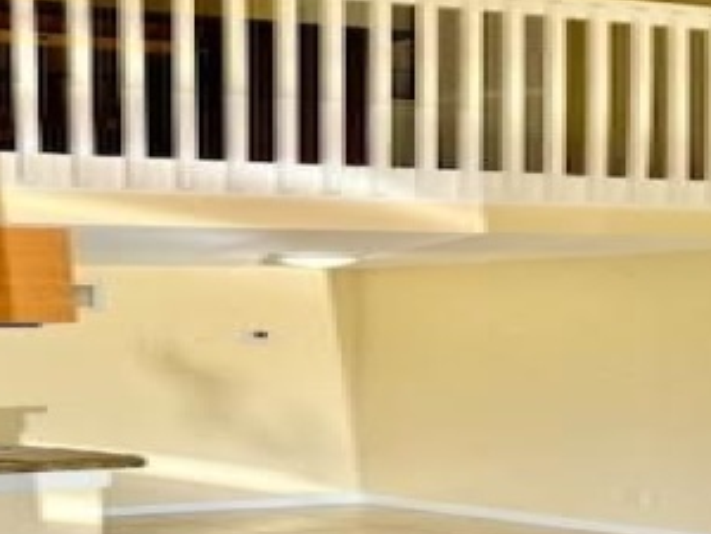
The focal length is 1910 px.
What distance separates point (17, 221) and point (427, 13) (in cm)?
209

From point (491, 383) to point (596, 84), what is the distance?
120 inches

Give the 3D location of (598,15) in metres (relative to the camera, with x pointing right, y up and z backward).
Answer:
(1.03, 1.08, -8.49)

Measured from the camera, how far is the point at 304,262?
9779mm

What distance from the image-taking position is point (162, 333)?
11.4 meters

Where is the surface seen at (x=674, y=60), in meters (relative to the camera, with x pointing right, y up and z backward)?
(1.38, 0.90, -8.67)

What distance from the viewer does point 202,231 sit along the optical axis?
24.4ft

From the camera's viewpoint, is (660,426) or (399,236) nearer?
(399,236)

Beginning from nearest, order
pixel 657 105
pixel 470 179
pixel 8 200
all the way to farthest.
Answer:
1. pixel 8 200
2. pixel 470 179
3. pixel 657 105

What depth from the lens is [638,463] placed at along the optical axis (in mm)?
10221

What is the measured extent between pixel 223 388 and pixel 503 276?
184cm

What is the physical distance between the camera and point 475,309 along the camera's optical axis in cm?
1122

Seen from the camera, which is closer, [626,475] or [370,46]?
[370,46]

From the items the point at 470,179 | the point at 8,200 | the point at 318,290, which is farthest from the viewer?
the point at 318,290

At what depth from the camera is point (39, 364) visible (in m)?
10.9

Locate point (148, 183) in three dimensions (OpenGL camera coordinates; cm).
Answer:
(-77, 31, -707)

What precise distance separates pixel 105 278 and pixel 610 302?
9.61ft

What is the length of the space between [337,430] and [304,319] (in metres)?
0.74

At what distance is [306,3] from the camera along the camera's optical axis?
9.04 metres

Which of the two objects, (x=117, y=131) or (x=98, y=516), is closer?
(x=98, y=516)

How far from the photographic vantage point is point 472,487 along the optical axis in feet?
36.8

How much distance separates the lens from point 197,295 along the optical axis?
11544mm

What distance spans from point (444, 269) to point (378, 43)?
3.89 meters
